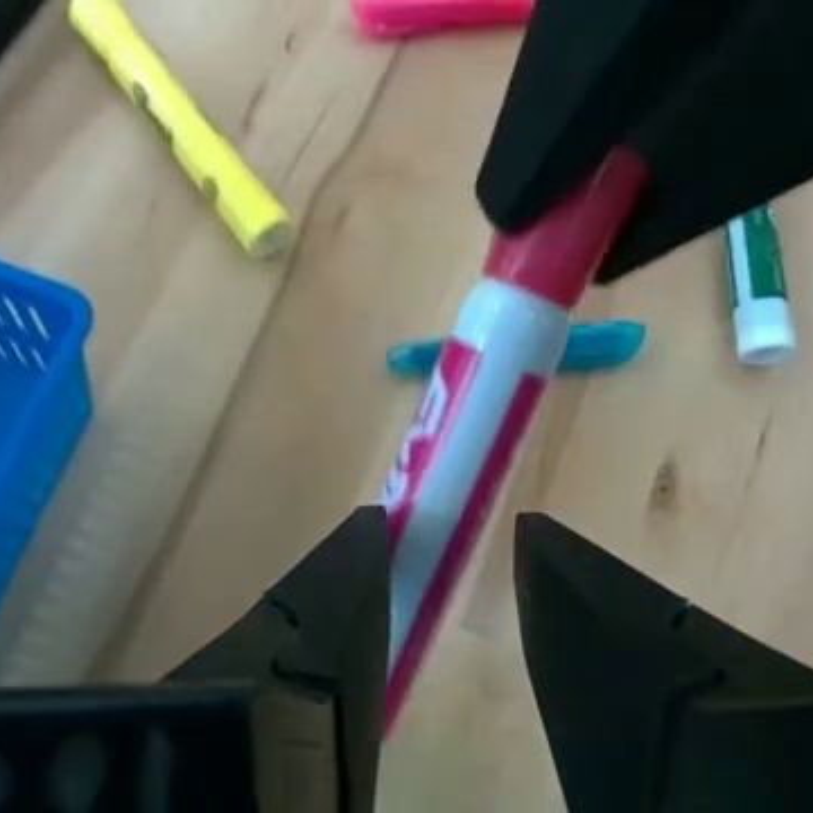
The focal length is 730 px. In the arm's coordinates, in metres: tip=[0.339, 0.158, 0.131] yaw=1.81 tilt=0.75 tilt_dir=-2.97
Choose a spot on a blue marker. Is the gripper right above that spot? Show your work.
Blue marker: pixel (604, 342)
Going straight down, the gripper lands at: (460, 540)
Gap right in the image ≈ 0.068 m
Gap up in the image ≈ 0.092 m
Image right, in the arm's axes = (cos(yaw), sin(yaw)) = (cos(1.81), sin(1.81)) = (-0.237, 0.972)
Image up, in the arm's axes = (-sin(yaw), cos(yaw)) = (-0.972, -0.237)
Move = gap right × image right + gap up × image up = 0.068 × (-0.237, 0.972) + 0.092 × (-0.972, -0.237) = (-0.106, 0.044) m
Target = tip + move = (0.339, 0.158) + (-0.106, 0.044) = (0.233, 0.202) m
Length of the move = √((-0.106)² + 0.044²) = 0.115 m
Lined up (within 0.02 m)? 0.115 ≥ 0.02, so no
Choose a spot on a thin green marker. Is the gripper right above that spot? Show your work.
Thin green marker: pixel (764, 330)
Going straight down, the gripper lands at: (460, 540)
Gap right in the image ≈ 0.121 m
Gap up in the image ≈ 0.094 m
Image right, in the arm's axes = (cos(yaw), sin(yaw)) = (cos(1.81), sin(1.81)) = (-0.237, 0.972)
Image up, in the arm's axes = (-sin(yaw), cos(yaw)) = (-0.972, -0.237)
Move = gap right × image right + gap up × image up = 0.121 × (-0.237, 0.972) + 0.094 × (-0.972, -0.237) = (-0.120, 0.095) m
Target = tip + move = (0.339, 0.158) + (-0.120, 0.095) = (0.219, 0.253) m
Length of the move = √((-0.120)² + 0.095²) = 0.153 m
Lined up (within 0.02 m)? 0.153 ≥ 0.02, so no
